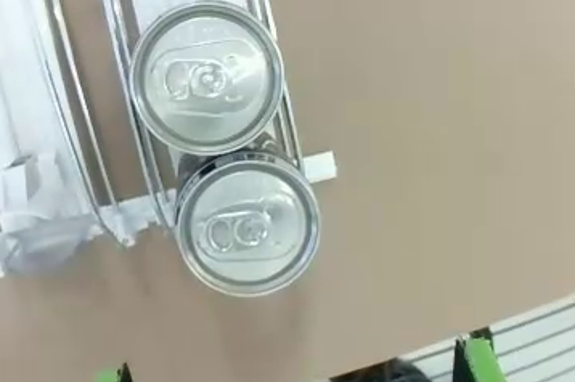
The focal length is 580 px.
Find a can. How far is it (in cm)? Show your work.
Pixel: (206, 73)
Opposite edges: (130, 78), (283, 78)
Size in pixels = 283 - 130 = 153 px
True size ≈ 5.4 cm
Distance = focal length · true size / size in pixels = 580 · 5.4 / 153 = 20.5 cm
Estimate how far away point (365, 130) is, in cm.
36.8
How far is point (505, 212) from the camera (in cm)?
39.6
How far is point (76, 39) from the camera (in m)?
0.327
